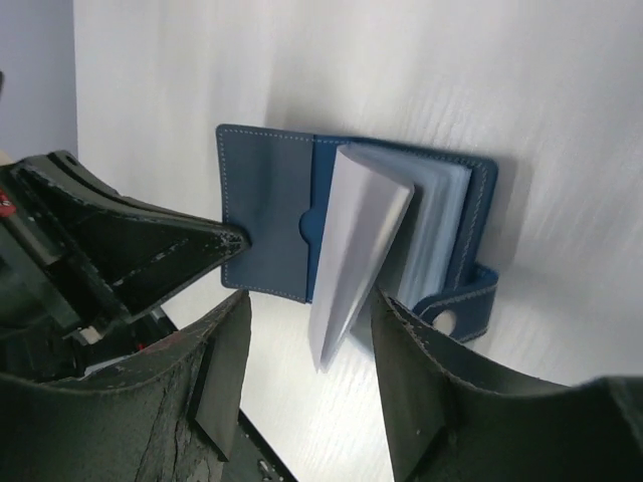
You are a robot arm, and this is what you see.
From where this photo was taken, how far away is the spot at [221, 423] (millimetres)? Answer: 99
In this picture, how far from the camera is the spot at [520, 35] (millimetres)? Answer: 145
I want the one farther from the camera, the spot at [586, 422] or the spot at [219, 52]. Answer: spot at [219, 52]
